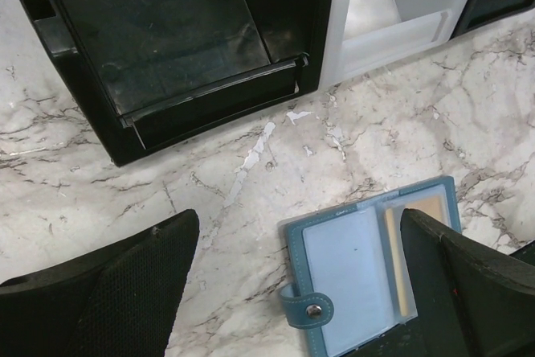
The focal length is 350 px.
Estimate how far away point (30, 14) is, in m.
0.114
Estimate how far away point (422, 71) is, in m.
0.292
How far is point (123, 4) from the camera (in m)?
0.192
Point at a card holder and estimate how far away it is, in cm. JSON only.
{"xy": [347, 299], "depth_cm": 24.9}
